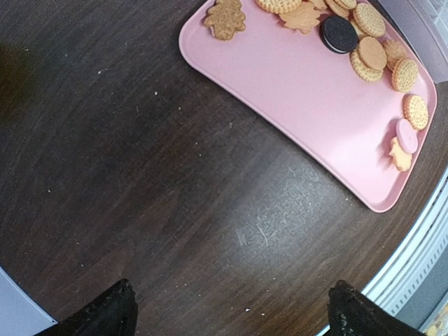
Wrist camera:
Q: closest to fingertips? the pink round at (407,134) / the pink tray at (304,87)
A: pink tray
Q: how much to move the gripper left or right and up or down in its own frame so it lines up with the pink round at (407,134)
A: right by 21.5 cm / up by 3.7 cm
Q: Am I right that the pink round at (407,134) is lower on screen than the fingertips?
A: no
